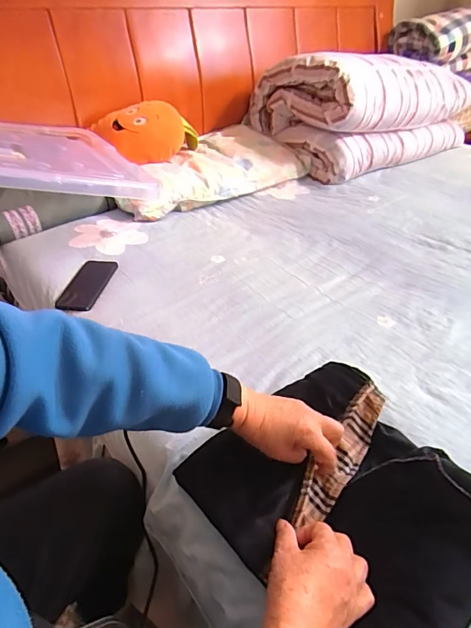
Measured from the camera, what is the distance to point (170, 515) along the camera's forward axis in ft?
1.659

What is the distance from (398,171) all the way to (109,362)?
140.2cm

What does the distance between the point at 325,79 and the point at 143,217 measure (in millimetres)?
703

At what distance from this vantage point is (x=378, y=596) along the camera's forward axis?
1.258 ft

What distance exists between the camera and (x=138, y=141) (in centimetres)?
121.3

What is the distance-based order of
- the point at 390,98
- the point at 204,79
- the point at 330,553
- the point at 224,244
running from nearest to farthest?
the point at 330,553 → the point at 224,244 → the point at 390,98 → the point at 204,79

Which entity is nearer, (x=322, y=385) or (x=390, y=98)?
(x=322, y=385)

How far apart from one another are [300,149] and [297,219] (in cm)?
41.1

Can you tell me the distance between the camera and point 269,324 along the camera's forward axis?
0.775m

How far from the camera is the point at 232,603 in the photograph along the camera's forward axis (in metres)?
0.431

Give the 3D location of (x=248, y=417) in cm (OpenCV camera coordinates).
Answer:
(1.4, 11.3, 44.8)

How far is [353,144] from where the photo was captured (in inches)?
53.98

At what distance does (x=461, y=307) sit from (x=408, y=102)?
0.904 m

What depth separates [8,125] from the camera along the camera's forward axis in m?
1.068

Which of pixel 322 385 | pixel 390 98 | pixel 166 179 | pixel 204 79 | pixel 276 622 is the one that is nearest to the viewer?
pixel 276 622

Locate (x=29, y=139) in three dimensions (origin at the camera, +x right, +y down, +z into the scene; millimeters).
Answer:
(-523, -441, 1033)

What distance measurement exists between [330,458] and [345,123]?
3.783 feet

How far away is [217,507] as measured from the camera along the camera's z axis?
1.520ft

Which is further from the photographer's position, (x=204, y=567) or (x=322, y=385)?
(x=322, y=385)

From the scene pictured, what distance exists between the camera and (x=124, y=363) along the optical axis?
1.216 ft

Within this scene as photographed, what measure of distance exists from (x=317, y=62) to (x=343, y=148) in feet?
0.884

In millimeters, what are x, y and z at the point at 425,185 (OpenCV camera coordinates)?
(597, -402, 1352)

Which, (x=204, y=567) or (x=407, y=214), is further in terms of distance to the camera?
(x=407, y=214)
